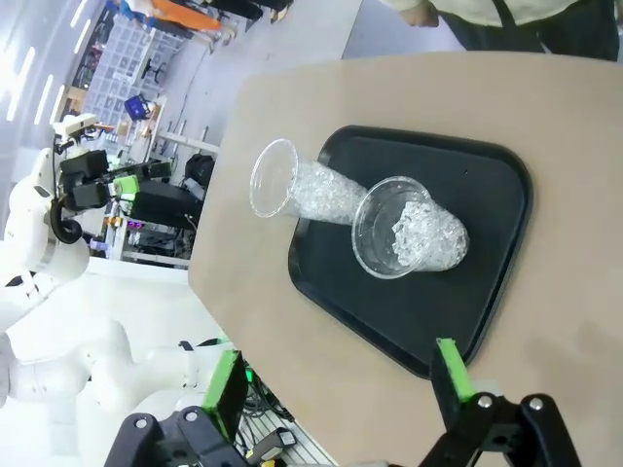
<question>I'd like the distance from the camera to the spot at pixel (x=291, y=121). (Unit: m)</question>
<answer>Estimated at 0.733 metres.</answer>
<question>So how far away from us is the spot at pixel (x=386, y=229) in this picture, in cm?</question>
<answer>It's about 34.5 centimetres away.</answer>
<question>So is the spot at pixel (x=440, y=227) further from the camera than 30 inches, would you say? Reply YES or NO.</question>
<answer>NO</answer>
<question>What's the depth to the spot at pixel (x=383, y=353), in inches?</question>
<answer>Depth: 16.5 inches.</answer>
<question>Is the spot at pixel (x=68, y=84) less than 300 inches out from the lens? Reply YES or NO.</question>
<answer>YES</answer>
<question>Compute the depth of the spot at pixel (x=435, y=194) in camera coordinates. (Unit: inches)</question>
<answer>15.8 inches from the camera.</answer>
